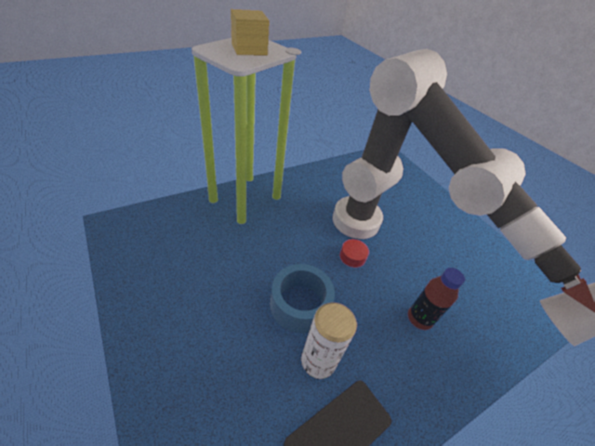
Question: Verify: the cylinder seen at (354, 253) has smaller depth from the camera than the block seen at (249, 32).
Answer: no

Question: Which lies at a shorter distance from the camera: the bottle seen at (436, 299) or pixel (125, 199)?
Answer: the bottle seen at (436, 299)

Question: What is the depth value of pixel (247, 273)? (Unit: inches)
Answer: approximately 23.3 in

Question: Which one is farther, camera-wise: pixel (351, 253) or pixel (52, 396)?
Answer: pixel (52, 396)

